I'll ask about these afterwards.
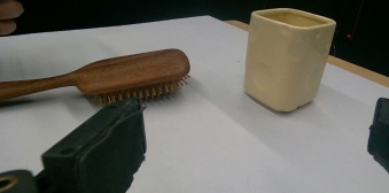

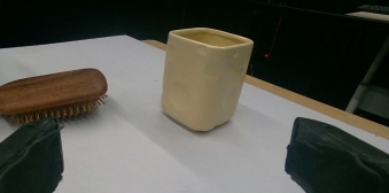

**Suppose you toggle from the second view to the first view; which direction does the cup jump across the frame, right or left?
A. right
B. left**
A

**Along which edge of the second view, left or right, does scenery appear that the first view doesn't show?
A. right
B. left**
A

